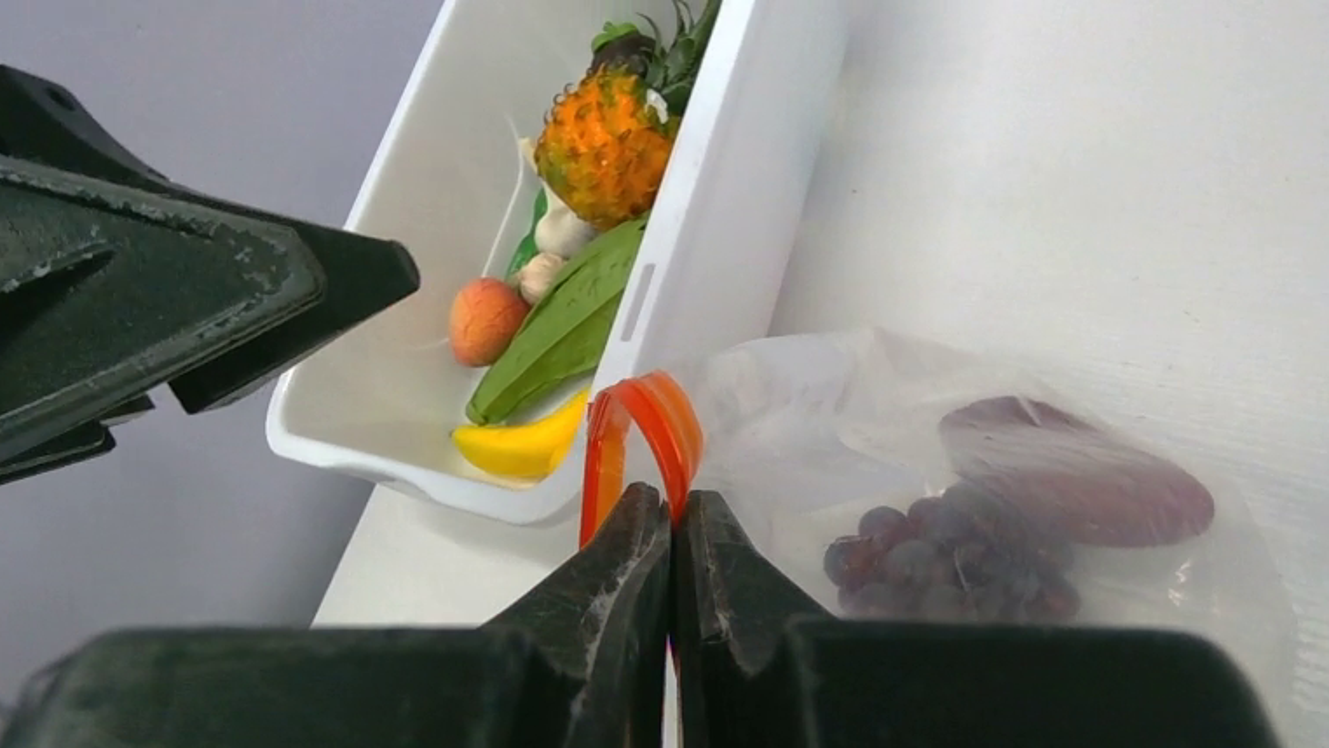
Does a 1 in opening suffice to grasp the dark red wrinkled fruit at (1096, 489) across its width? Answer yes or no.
no
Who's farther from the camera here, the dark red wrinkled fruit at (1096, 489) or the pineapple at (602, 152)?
the pineapple
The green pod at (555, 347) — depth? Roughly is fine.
20 in
